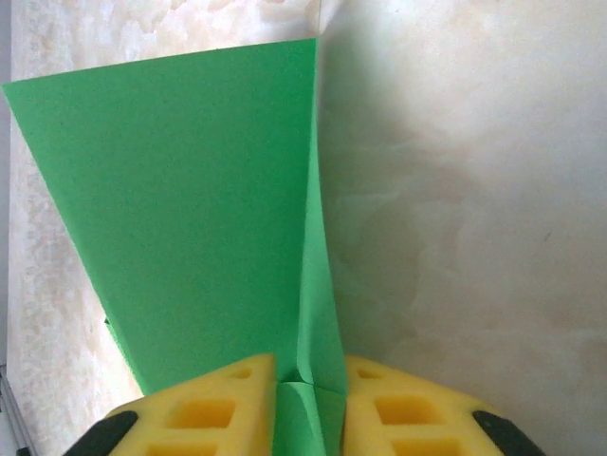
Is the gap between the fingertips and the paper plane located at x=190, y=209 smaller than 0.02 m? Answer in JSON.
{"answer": false}
